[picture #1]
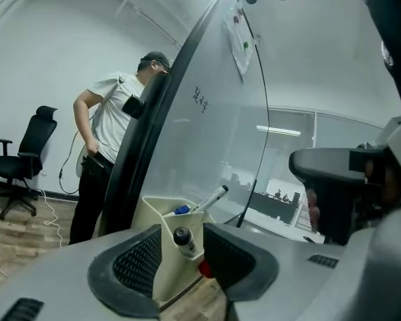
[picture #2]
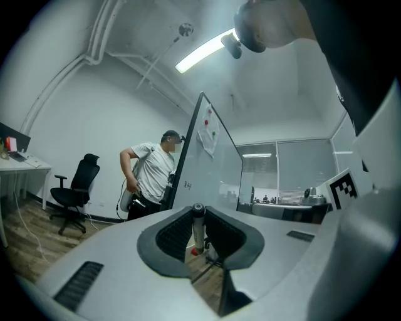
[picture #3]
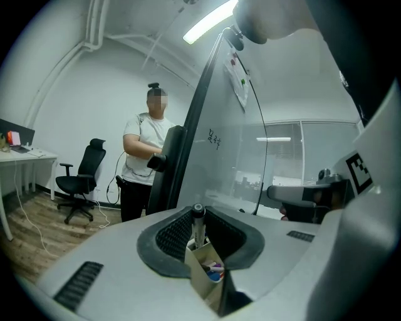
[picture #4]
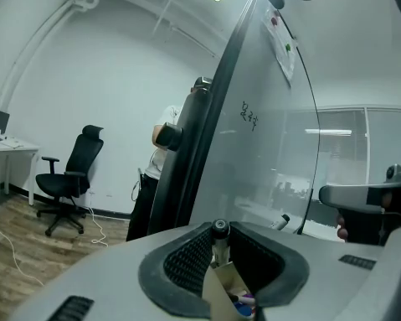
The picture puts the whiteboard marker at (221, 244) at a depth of 96 mm.
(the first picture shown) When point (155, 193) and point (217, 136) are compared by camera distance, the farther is point (217, 136).
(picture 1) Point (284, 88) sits 1816 mm from the camera.
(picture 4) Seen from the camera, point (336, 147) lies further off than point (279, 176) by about 806 mm.
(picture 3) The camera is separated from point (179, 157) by 131 mm.
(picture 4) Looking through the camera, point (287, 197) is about 362 mm away.
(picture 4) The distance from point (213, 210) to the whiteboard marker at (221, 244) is 66 mm.
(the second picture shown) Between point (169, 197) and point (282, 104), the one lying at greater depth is point (282, 104).
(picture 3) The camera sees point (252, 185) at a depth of 564 mm.
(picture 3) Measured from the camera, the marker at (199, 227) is 101 mm away.
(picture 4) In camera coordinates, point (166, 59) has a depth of 1807 mm.
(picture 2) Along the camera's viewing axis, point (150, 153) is 784 mm out.
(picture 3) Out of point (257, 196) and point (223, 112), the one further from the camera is point (257, 196).
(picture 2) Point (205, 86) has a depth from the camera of 2097 mm.
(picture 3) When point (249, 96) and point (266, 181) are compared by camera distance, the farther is point (266, 181).
